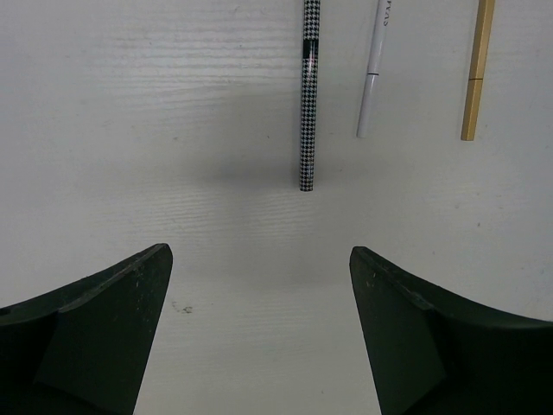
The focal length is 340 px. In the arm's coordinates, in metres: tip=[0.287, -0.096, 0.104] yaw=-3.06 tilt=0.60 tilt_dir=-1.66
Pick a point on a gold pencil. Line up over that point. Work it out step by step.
Gold pencil: pixel (485, 16)
Where the gripper would land: (250, 199)
Gap right in the picture ≈ 0.145 m
Gap up in the picture ≈ 0.116 m
Picture right, in the arm's axes = (cos(yaw), sin(yaw)) = (cos(-3.06), sin(-3.06)) = (-0.997, -0.082)
Picture up, in the arm's axes = (-sin(yaw), cos(yaw)) = (0.082, -0.997)
Move = gap right × picture right + gap up × picture up = 0.145 × (-0.997, -0.082) + 0.116 × (0.082, -0.997) = (-0.135, -0.128) m
Target = tip + move = (0.287, -0.096) + (-0.135, -0.128) = (0.152, -0.224) m
Distance to move = √((-0.135)² + (-0.128)²) = 0.186 m
Already lined up (within 0.02 m)? 0.186 ≥ 0.02, so no
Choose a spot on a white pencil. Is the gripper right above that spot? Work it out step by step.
White pencil: pixel (377, 51)
Where the gripper would land: (250, 199)
Gap right in the picture ≈ 0.080 m
Gap up in the picture ≈ 0.096 m
Picture right, in the arm's axes = (cos(yaw), sin(yaw)) = (cos(-3.06), sin(-3.06)) = (-0.997, -0.082)
Picture up, in the arm's axes = (-sin(yaw), cos(yaw)) = (0.082, -0.997)
Move = gap right × picture right + gap up × picture up = 0.080 × (-0.997, -0.082) + 0.096 × (0.082, -0.997) = (-0.072, -0.102) m
Target = tip + move = (0.287, -0.096) + (-0.072, -0.102) = (0.215, -0.198) m
Distance to move = √((-0.072)² + (-0.102)²) = 0.125 m
Lined up (within 0.02 m)? 0.125 ≥ 0.02, so no
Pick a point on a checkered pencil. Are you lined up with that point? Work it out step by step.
Checkered pencil: pixel (308, 157)
Where the gripper would land: (250, 199)
Gap right in the picture ≈ 0.038 m
Gap up in the picture ≈ 0.030 m
Picture right, in the arm's axes = (cos(yaw), sin(yaw)) = (cos(-3.06), sin(-3.06)) = (-0.997, -0.082)
Picture up, in the arm's axes = (-sin(yaw), cos(yaw)) = (0.082, -0.997)
Move = gap right × picture right + gap up × picture up = 0.038 × (-0.997, -0.082) + 0.030 × (0.082, -0.997) = (-0.035, -0.033) m
Target = tip + move = (0.287, -0.096) + (-0.035, -0.033) = (0.252, -0.129) m
Distance to move = √((-0.035)² + (-0.033)²) = 0.048 m
Lined up (within 0.02 m)? 0.048 ≥ 0.02, so no
